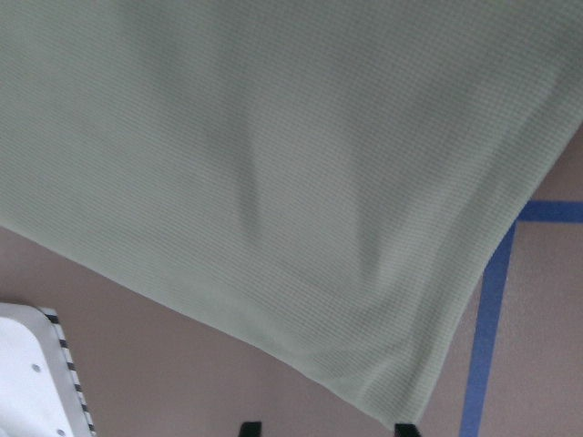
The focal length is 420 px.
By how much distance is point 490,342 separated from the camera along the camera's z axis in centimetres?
20.3

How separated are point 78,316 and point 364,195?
191 millimetres

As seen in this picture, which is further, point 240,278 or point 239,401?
point 239,401

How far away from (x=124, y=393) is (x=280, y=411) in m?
0.11

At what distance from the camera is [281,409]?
0.25 m

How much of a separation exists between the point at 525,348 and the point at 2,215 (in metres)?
0.27

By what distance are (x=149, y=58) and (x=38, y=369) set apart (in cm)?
22.6

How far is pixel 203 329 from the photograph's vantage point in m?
0.24

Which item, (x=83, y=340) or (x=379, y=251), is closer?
(x=379, y=251)

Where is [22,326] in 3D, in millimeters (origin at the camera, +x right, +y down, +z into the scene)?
(-167, 68, 260)

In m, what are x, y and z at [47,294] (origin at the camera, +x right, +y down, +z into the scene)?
(-0.147, 0.047, 0.253)

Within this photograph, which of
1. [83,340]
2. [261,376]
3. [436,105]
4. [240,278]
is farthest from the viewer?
[83,340]

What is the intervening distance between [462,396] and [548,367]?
4.4 cm

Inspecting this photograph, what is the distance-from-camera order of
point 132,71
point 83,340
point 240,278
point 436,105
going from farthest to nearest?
point 83,340 > point 240,278 > point 132,71 > point 436,105

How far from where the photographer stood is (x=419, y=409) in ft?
0.67

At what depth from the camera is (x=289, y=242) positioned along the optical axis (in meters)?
0.20

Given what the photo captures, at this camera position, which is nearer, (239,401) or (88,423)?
(239,401)

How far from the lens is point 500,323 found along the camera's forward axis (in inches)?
7.78

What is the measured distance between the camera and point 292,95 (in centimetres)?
17.1

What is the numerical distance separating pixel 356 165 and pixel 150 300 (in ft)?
0.46

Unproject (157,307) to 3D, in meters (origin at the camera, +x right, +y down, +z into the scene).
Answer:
(-0.076, 0.051, 0.236)

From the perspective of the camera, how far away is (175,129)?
0.18 meters

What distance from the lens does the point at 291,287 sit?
0.20 meters
